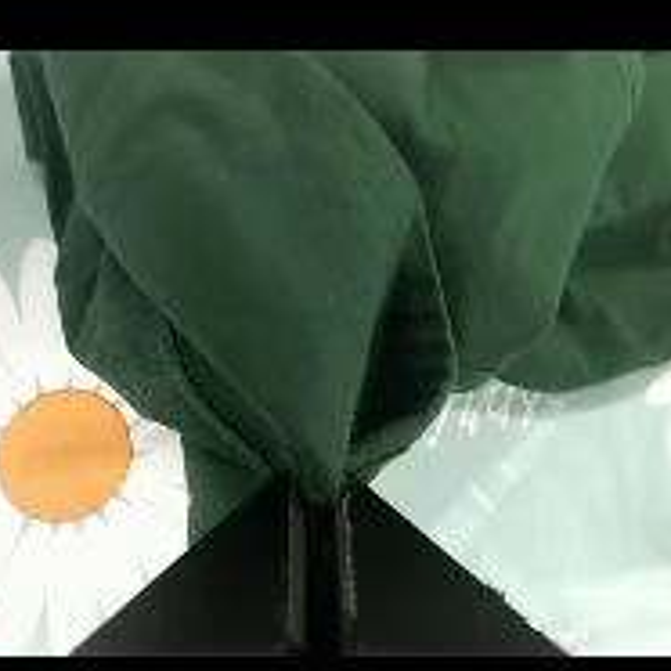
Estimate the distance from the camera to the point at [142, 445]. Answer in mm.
251 mm
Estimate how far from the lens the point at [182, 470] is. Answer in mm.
258 mm
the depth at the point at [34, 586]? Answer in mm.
235 mm
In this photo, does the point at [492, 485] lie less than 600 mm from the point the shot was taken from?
Yep
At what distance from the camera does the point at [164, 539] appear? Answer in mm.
256 mm
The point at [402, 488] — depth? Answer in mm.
306 mm
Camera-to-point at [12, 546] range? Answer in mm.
232 mm
